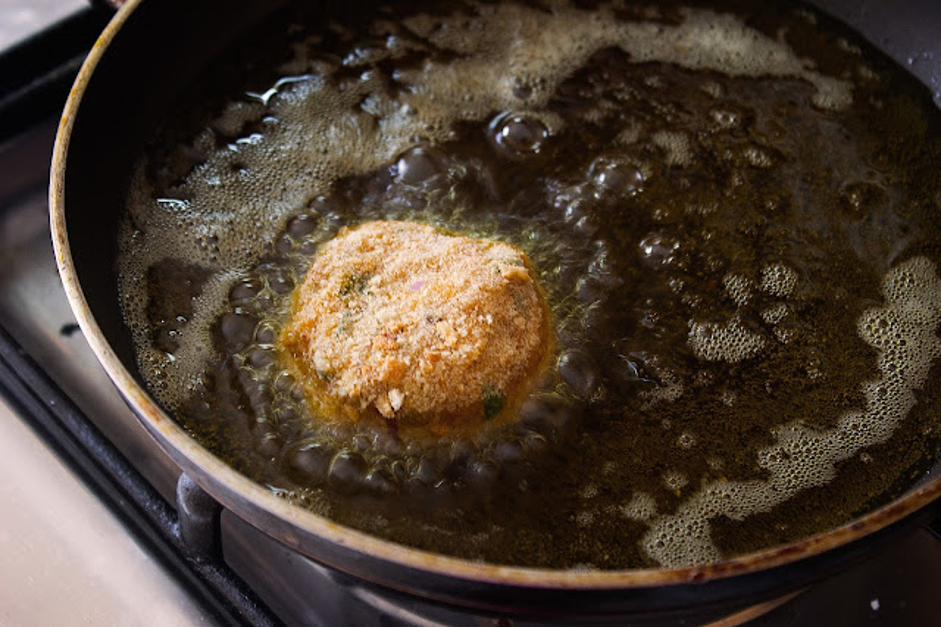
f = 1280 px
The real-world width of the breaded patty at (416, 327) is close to 0.068 meters.
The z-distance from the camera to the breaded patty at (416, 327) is 0.333 meters.
